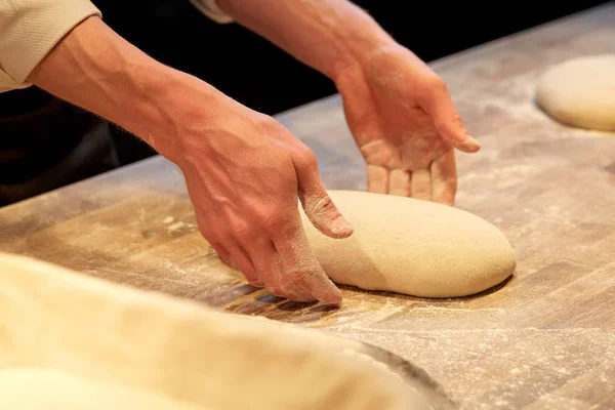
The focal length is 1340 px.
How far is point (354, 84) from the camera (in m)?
1.388
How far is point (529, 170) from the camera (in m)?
1.393
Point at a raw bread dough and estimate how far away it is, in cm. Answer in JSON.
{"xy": [411, 246], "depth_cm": 118.1}
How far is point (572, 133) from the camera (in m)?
1.493
